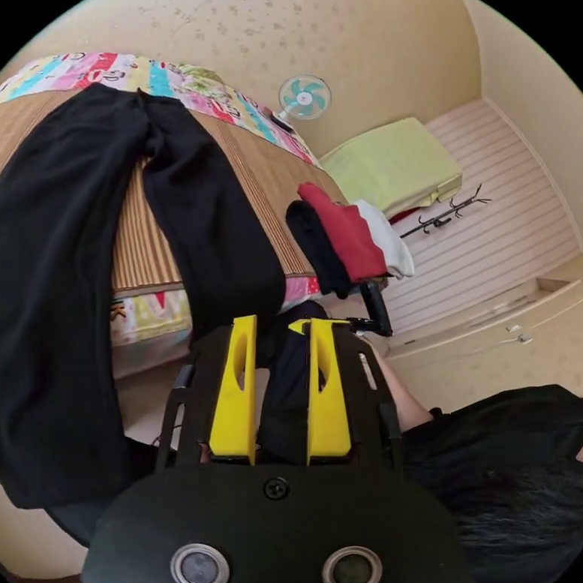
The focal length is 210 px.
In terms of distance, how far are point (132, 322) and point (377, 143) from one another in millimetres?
2762

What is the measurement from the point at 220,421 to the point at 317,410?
0.035m

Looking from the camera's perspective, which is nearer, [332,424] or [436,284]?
[332,424]

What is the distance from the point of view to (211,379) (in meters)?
0.078

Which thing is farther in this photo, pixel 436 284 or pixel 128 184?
pixel 436 284

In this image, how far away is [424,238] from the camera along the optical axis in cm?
228.7

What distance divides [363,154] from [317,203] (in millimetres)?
2093

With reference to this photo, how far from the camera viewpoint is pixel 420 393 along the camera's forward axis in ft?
3.310

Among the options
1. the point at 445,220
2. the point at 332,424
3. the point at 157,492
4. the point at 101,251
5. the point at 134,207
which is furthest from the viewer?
the point at 445,220

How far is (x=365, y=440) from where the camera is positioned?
57 mm

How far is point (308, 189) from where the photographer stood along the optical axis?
666 mm

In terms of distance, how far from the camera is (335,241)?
25.67 inches

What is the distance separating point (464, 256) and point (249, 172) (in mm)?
2534

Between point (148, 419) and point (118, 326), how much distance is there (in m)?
0.680

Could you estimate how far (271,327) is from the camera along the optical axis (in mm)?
603

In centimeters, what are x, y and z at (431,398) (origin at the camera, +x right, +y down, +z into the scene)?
(75.5, 53.8, 89.7)

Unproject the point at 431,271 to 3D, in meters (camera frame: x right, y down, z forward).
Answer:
(1.713, -0.290, 2.320)

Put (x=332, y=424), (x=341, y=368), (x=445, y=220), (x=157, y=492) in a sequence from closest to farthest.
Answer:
(x=157, y=492)
(x=332, y=424)
(x=341, y=368)
(x=445, y=220)

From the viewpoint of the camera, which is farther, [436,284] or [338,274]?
[436,284]

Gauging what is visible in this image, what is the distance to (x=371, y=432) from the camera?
6.0 cm

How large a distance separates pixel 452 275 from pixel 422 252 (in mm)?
464

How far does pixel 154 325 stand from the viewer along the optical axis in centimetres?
28.3

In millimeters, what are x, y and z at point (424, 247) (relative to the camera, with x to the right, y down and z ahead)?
(1610, -585, 2311)
